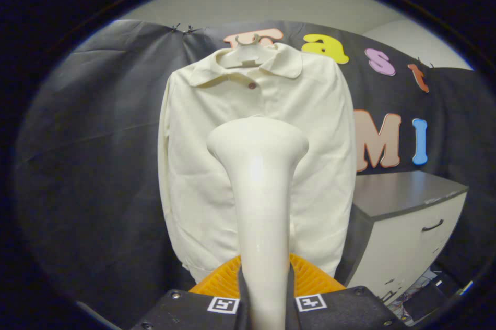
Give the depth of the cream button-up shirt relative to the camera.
261 mm.
